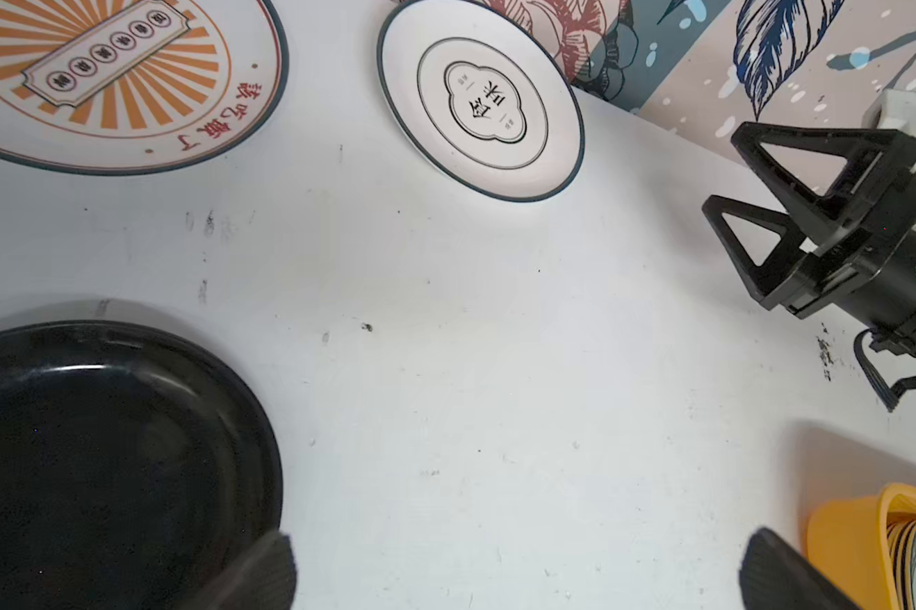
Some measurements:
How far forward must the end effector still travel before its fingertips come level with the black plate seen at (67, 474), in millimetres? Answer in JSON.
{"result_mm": 74}

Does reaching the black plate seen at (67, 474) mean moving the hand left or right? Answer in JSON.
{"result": "left"}

